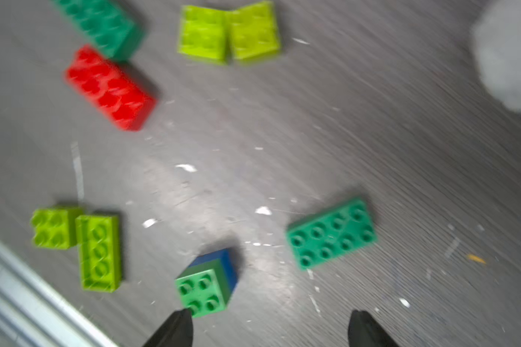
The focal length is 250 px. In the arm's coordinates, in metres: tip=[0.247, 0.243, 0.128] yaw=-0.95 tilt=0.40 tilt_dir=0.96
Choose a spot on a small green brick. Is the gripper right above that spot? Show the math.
Small green brick: at (337, 232)
Where the gripper would land: (294, 236)
Gap right in the image ≈ 0.032 m
Gap up in the image ≈ 0.005 m
Image right, in the arm's axes = (cos(yaw), sin(yaw)) = (cos(-0.95), sin(-0.95)) = (0.582, -0.813)
Image up, in the arm's axes = (-sin(yaw), cos(yaw)) = (0.813, 0.582)
Move = gap right × image right + gap up × image up = 0.032 × (0.582, -0.813) + 0.005 × (0.813, 0.582) = (0.023, -0.023) m
Target = tip + move = (0.247, 0.243) + (0.023, -0.023) = (0.270, 0.220) m
Length of the move = √(0.023² + (-0.023)²) = 0.033 m
Lined up (within 0.02 m)? 0.033 ≥ 0.02, so no
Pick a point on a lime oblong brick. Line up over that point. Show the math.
Lime oblong brick: at (98, 235)
Where the gripper would land: (294, 236)
Gap right in the image ≈ -0.179 m
Gap up in the image ≈ -0.010 m
Image right, in the arm's axes = (cos(yaw), sin(yaw)) = (cos(-0.95), sin(-0.95)) = (0.582, -0.813)
Image up, in the arm's axes = (-sin(yaw), cos(yaw)) = (0.813, 0.582)
Move = gap right × image right + gap up × image up = -0.179 × (0.582, -0.813) + (-0.010) × (0.813, 0.582) = (-0.112, 0.140) m
Target = tip + move = (0.247, 0.243) + (-0.112, 0.140) = (0.135, 0.383) m
Length of the move = √((-0.112)² + 0.140²) = 0.179 m
Lined up already (within 0.02 m)? 0.179 ≥ 0.02, so no
